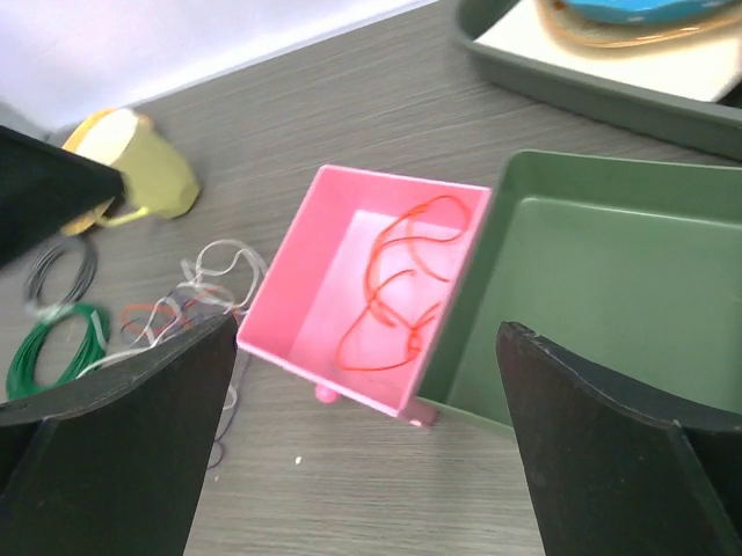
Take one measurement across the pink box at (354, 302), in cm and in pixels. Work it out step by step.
Real size ~ 17.7 cm
Edge pixels: (329, 401), (387, 174)
Size in pixels = sqrt((387 - 329)**2 + (401 - 174)**2) = 234 px
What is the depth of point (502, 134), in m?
0.415
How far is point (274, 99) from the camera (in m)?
0.571
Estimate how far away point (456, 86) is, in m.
0.461
